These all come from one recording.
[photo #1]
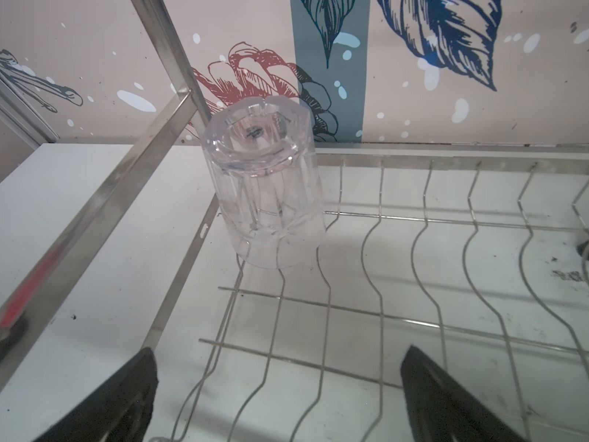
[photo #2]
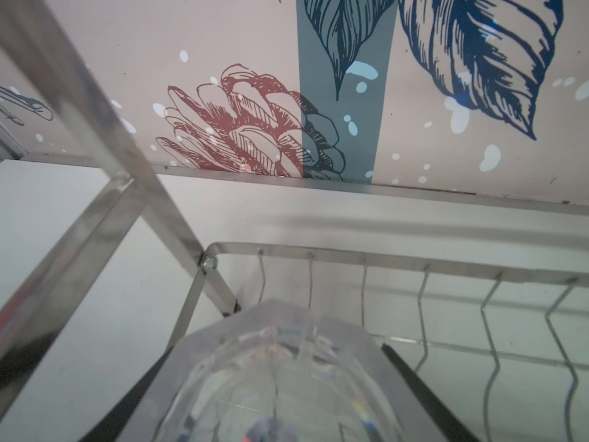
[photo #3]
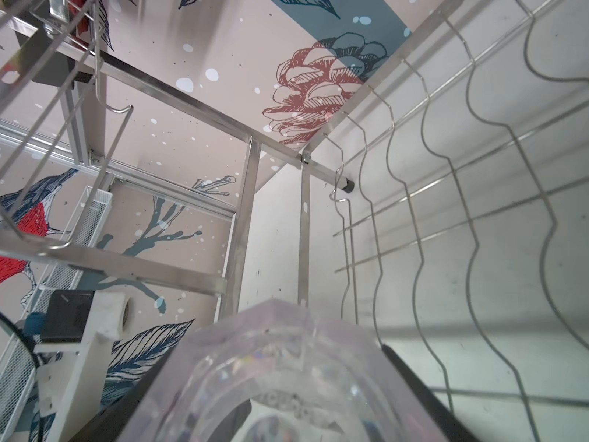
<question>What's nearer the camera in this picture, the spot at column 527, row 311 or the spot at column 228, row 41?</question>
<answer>The spot at column 527, row 311</answer>
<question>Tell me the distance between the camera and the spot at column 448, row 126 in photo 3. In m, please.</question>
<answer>Around 0.240 m</answer>
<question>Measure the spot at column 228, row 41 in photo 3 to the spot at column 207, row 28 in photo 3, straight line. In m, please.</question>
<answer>Around 0.033 m</answer>
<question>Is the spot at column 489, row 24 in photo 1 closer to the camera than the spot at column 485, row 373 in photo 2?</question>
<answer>No</answer>
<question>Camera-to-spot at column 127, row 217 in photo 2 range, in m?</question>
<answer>Around 0.093 m</answer>
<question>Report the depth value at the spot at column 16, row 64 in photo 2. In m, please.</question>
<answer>Around 0.058 m</answer>
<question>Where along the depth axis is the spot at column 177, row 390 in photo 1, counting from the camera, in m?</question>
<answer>Around 0.198 m</answer>
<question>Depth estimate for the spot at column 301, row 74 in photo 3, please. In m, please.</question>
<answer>Around 0.419 m</answer>
